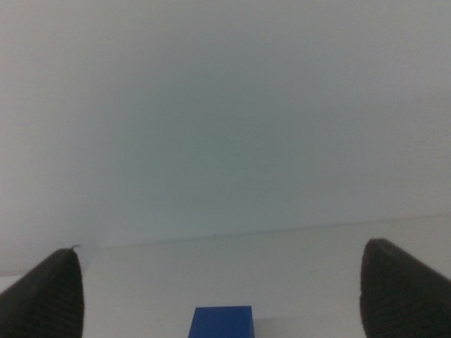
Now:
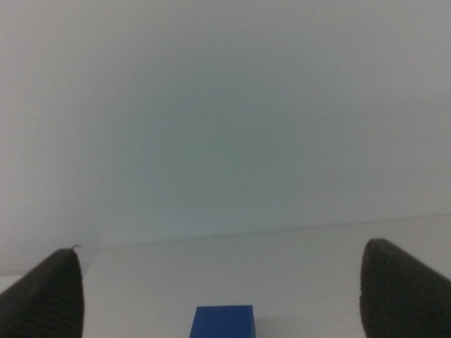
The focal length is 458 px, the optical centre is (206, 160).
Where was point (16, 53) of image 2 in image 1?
[15, 52]
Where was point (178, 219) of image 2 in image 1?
[178, 219]
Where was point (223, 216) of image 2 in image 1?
[223, 216]
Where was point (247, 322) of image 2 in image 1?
[246, 323]
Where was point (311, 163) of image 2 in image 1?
[311, 163]
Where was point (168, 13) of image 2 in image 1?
[167, 12]
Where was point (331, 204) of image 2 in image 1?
[331, 204]
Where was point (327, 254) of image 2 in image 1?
[327, 254]
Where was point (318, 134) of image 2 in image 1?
[318, 133]
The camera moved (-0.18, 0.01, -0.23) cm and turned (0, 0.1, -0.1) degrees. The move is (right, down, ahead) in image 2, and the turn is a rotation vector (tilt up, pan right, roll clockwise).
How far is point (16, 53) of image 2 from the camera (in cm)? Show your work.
Same point in image 1: (15, 52)
Lens distortion: small
Corrected for the turn = (15, 52) rotated by (0, -0.1, 0.1) degrees = (14, 52)
Shift in x = 14 − 16 = -2 px, too small to triangulate
Depth ≈ 58.5 cm
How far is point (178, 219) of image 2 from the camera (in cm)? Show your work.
Same point in image 1: (178, 219)
Lens distortion: small
Corrected for the turn = (178, 219) rotated by (0, -0.1, 0.1) degrees = (177, 219)
Shift in x = 177 − 178 = -1 px, too small to triangulate
Depth ≈ 65.5 cm
